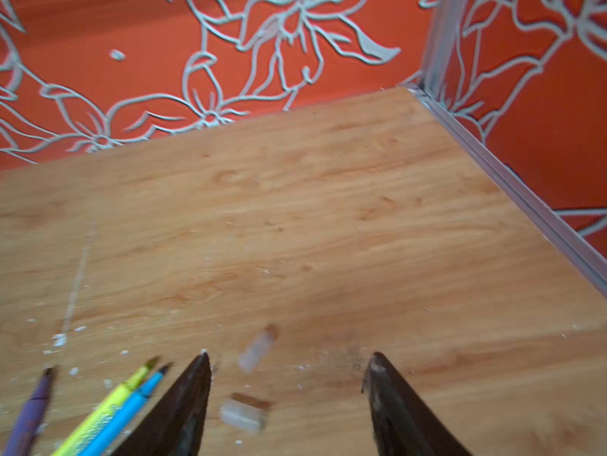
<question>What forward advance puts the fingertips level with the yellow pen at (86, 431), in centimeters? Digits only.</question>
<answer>5.6</answer>
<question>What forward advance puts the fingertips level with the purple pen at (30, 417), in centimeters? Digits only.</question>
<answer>6.9</answer>
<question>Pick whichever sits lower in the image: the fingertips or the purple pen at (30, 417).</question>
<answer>The purple pen at (30, 417).</answer>
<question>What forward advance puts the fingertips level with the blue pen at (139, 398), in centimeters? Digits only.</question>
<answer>7.3</answer>
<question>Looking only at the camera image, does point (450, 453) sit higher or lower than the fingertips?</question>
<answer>Lower.</answer>
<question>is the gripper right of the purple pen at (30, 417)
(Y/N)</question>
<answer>Y.</answer>
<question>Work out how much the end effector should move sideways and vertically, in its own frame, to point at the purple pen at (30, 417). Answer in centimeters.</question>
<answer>left 22.7; down 16.0</answer>
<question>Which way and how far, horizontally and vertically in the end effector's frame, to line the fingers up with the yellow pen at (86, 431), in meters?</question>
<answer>left 0.167; down 0.154</answer>
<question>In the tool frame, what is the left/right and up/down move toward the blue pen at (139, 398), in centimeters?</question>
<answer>left 12.9; down 14.2</answer>
